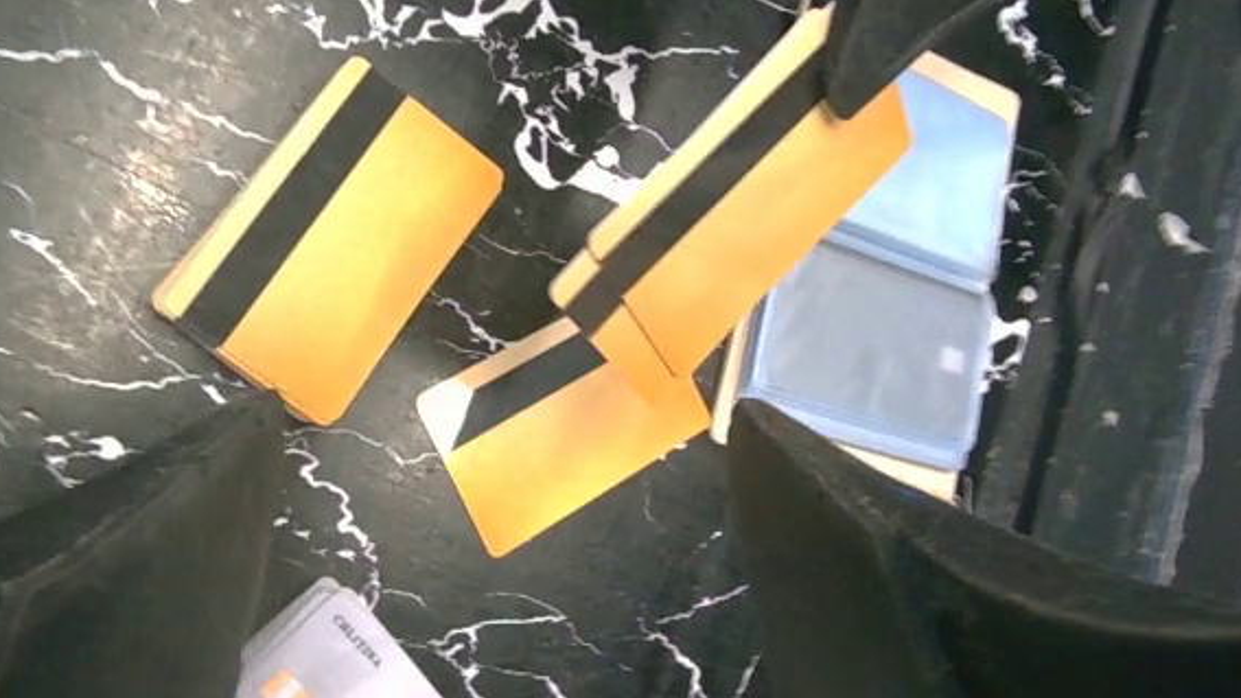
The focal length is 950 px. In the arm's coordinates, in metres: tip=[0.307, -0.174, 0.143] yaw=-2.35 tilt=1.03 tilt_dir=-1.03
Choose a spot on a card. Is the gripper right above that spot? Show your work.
Card: pixel (296, 289)
Spot straight below the gripper: (345, 409)
Gap right in the picture ≈ -0.014 m
Gap up in the picture ≈ 0.031 m
Picture right, in the arm's axes = (cos(yaw), sin(yaw)) = (cos(-2.35), sin(-2.35)) = (-0.703, -0.711)
Picture up, in the arm's axes = (-sin(yaw), cos(yaw)) = (0.711, -0.703)
Move = gap right * picture right + gap up * picture up = -0.014 * (-0.703, -0.711) + 0.031 * (0.711, -0.703) = (0.032, -0.012) m
Goal = tip + move = (0.307, -0.174) + (0.032, -0.012) = (0.339, -0.186) m
Distance to move = sqrt(0.032^2 + (-0.012)^2) = 0.034 m
Lined up (within 0.02 m)? 0.034 >= 0.02, so no
